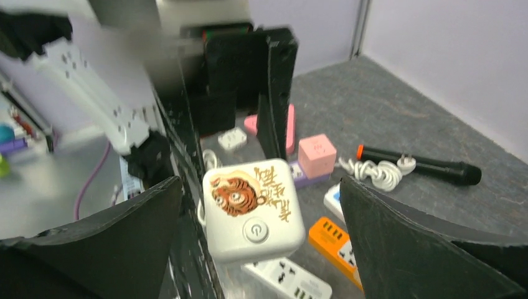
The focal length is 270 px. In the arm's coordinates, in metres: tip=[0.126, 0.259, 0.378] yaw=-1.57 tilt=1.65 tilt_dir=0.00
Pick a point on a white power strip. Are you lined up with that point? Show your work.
White power strip: at (281, 274)
Going straight down, the gripper lands at: (262, 197)
Gap right in the picture: about 0.009 m
Gap up in the picture: about 0.067 m, after correcting for the viewing angle (in raw pixels, the point is below the landing spot)
Picture right, in the arm's axes = (cos(yaw), sin(yaw)) = (cos(-1.57), sin(-1.57)) = (0.001, -1.000)
Picture up, in the arm's axes = (-sin(yaw), cos(yaw)) = (1.000, 0.001)
Move = gap right * picture right + gap up * picture up = 0.009 * (0.001, -1.000) + 0.067 * (1.000, 0.001) = (0.067, -0.009) m
Goal = tip + move = (0.126, 0.259) + (0.067, -0.009) = (0.193, 0.250) m
Distance to move = sqrt(0.067^2 + (-0.009)^2) = 0.068 m
Lined up (within 0.02 m)? 0.068 >= 0.02, so no
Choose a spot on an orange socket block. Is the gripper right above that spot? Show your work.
Orange socket block: at (329, 238)
Going straight down, the gripper lands at: (262, 197)
Gap right in the picture: about 0.097 m
Gap up in the picture: about 0.126 m, after correcting for the viewing angle (in raw pixels, the point is below the landing spot)
Picture right, in the arm's axes = (cos(yaw), sin(yaw)) = (cos(-1.57), sin(-1.57)) = (0.001, -1.000)
Picture up, in the arm's axes = (-sin(yaw), cos(yaw)) = (1.000, 0.001)
Move = gap right * picture right + gap up * picture up = 0.097 * (0.001, -1.000) + 0.126 * (1.000, 0.001) = (0.126, -0.097) m
Goal = tip + move = (0.126, 0.259) + (0.126, -0.097) = (0.252, 0.162) m
Distance to move = sqrt(0.126^2 + (-0.097)^2) = 0.159 m
Lined up (within 0.02 m)? 0.159 >= 0.02, so no
